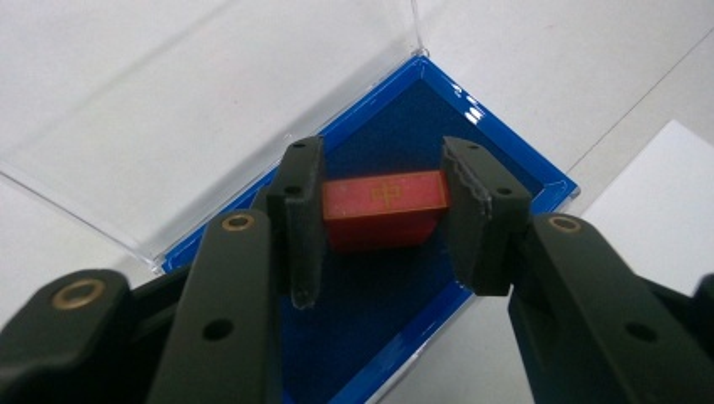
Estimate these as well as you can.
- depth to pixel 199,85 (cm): 17.2
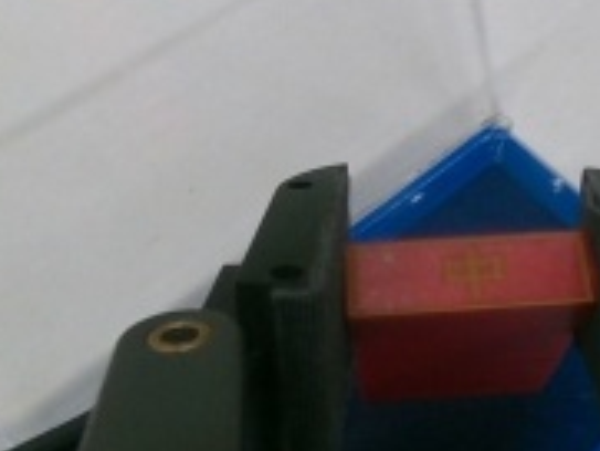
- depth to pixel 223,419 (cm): 6.5
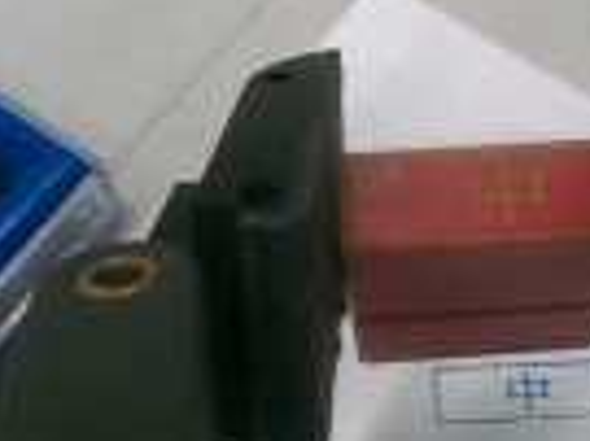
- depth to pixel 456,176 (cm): 9.1
